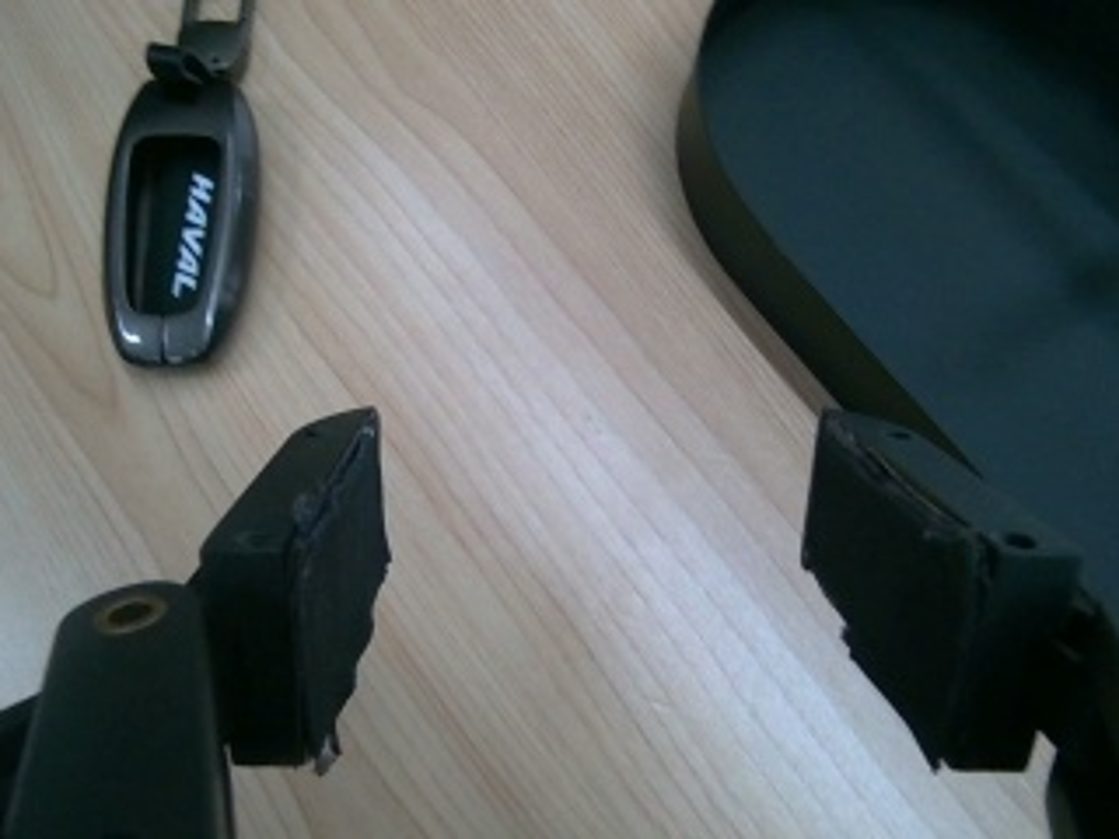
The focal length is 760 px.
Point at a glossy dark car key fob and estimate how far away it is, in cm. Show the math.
Position in the image: (183, 169)
Edges: (110, 183), (257, 183)
Apparent span = 257 − 110 = 147 px
True span ≈ 3.9 cm
Distance from the camera = focal length × true span / apparent span = 760 × 3.9 / 147 = 20.2 cm
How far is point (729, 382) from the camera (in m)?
0.218
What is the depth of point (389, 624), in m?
0.195
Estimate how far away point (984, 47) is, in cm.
25.4
